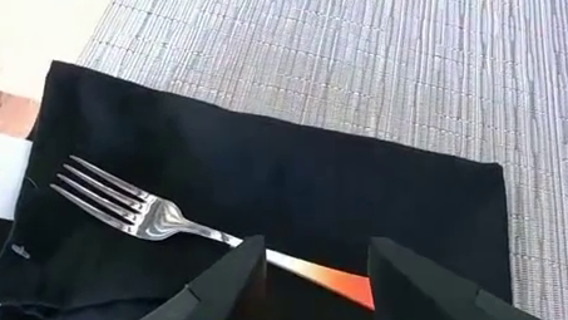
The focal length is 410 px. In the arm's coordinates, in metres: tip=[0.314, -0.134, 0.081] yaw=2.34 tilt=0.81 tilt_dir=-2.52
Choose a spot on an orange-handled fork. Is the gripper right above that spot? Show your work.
Orange-handled fork: at (124, 201)
Where the gripper would land: (276, 304)
Error right in the image ≈ -0.071 m
Error up in the image ≈ 0.045 m
Image right, in the arm's axes = (cos(yaw), sin(yaw)) = (cos(2.34), sin(2.34)) = (-0.696, 0.718)
Image up, in the arm's axes = (-sin(yaw), cos(yaw)) = (-0.718, -0.696)
Move = error right × image right + error up × image up = -0.071 × (-0.696, 0.718) + 0.045 × (-0.718, -0.696) = (0.017, -0.082) m
Target = tip + move = (0.314, -0.134) + (0.017, -0.082) = (0.331, -0.216) m
Length of the move = √(0.017² + (-0.082)²) = 0.084 m
Lined up (within 0.02 m)? 0.084 ≥ 0.02, so no
